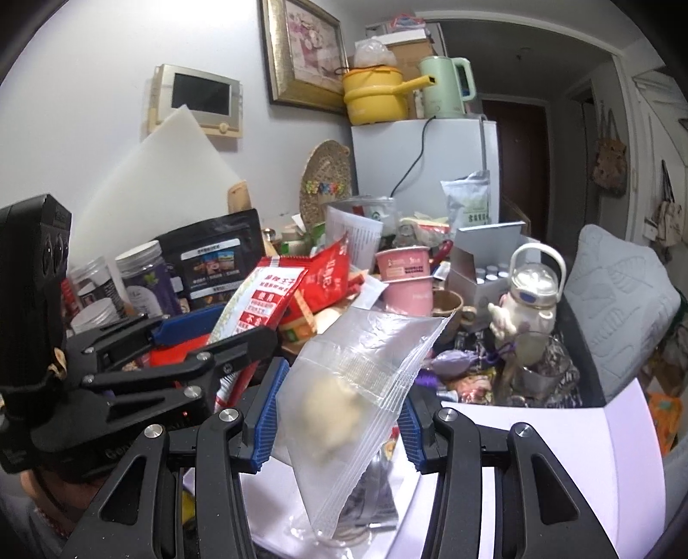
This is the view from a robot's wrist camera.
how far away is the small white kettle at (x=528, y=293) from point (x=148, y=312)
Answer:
0.478 metres
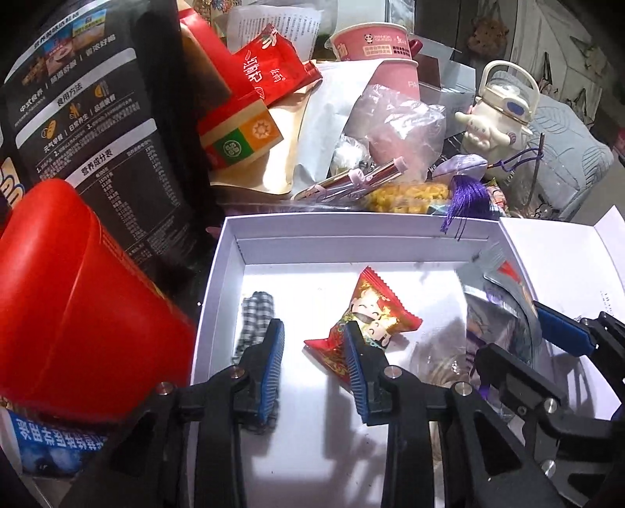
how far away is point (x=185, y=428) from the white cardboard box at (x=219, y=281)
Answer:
0.095 metres
